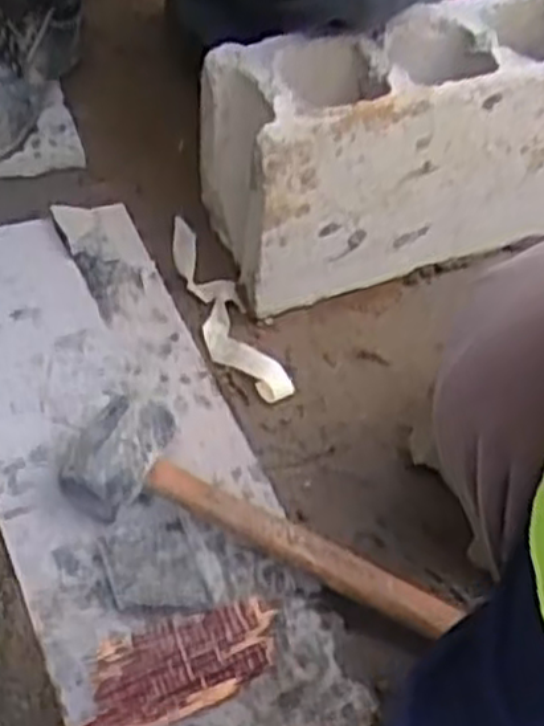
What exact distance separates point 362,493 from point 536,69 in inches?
15.99

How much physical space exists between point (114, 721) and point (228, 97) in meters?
0.565

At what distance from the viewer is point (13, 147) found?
105.6 centimetres

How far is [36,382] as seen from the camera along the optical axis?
826mm

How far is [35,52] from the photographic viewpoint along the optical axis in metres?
1.081

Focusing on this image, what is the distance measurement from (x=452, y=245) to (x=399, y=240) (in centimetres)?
6.9

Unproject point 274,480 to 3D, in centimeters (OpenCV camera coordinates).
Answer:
(0.2, 10.1, 81.0)

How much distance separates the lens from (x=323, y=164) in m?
0.836

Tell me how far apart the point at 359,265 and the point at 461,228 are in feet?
0.368

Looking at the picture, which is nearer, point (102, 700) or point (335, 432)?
point (102, 700)

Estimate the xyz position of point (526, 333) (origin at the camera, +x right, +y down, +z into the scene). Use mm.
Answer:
(85, -9, 330)

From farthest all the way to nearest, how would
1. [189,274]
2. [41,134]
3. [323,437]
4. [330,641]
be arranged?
[41,134] → [189,274] → [323,437] → [330,641]

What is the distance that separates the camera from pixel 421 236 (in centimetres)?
95.8

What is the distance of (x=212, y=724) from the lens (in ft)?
2.098

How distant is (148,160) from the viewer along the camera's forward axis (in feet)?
3.767

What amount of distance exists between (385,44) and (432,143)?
0.104m

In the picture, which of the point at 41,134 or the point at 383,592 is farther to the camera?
the point at 41,134

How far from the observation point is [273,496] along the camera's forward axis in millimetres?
781

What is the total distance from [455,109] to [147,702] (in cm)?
56.4

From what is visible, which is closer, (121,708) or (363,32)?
(121,708)

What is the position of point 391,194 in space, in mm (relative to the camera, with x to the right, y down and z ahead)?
(107, -148, 904)

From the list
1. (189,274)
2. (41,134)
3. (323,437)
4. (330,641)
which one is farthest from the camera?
(41,134)

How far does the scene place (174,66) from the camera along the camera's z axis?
1.256 metres
